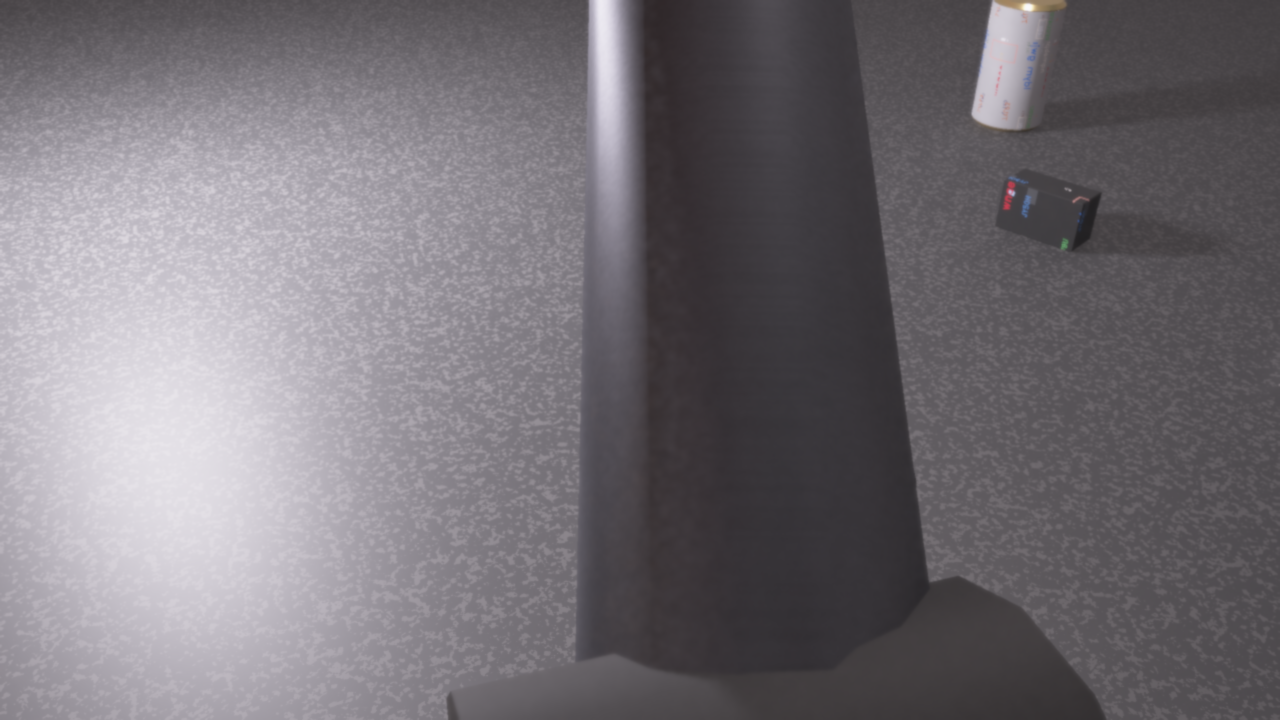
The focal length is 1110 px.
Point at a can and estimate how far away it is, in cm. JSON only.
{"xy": [1017, 63], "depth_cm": 104.1}
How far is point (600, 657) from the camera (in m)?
0.16
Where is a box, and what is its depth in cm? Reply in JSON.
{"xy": [1048, 209], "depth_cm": 86.4}
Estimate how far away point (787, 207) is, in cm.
18.6
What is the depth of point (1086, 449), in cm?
65.1
